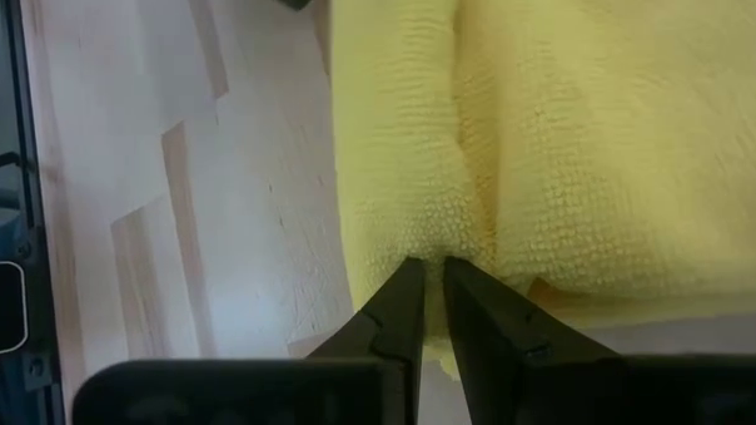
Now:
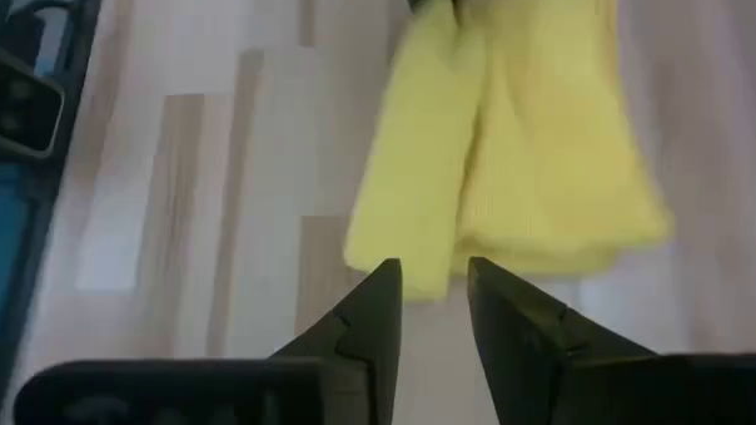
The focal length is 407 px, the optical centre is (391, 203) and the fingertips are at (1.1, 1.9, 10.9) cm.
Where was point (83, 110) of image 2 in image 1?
[53, 272]
